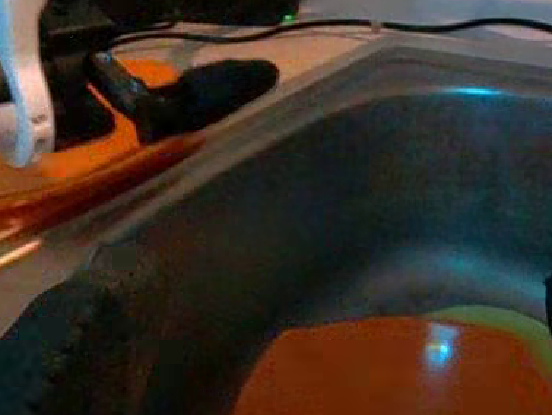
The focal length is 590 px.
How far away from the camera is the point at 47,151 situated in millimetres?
228

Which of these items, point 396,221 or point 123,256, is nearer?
point 123,256

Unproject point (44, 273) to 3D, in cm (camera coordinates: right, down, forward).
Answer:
(-11.2, 3.3, 29.4)

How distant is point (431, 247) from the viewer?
0.472 meters

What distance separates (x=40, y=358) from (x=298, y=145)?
0.348 meters

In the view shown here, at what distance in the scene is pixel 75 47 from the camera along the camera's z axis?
9.52 inches

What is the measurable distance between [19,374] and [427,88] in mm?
404

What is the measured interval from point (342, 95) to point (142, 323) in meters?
0.367

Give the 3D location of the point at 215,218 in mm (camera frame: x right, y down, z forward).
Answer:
(-37, 7, 371)

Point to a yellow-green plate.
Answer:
(514, 328)

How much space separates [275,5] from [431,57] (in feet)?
0.663

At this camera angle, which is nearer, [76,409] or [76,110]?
[76,409]

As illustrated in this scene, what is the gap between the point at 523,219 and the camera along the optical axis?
428 millimetres

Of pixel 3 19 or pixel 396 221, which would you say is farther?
pixel 396 221

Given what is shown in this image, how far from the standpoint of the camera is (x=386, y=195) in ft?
1.498

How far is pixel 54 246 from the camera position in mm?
312

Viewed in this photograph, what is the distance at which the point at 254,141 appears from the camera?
1.286 ft

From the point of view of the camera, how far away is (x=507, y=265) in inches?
17.55
